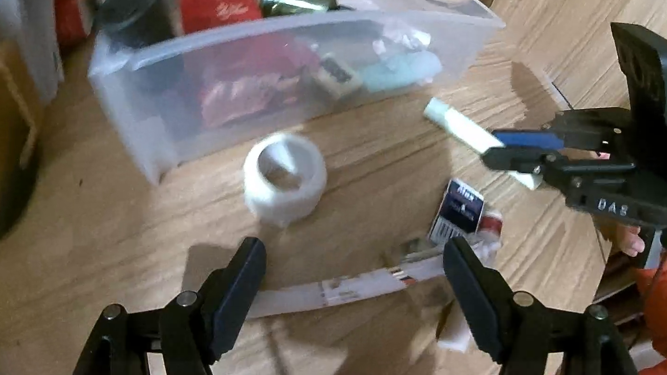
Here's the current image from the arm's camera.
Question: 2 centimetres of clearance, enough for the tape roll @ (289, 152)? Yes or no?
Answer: no

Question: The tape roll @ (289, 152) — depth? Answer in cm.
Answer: 13.6 centimetres

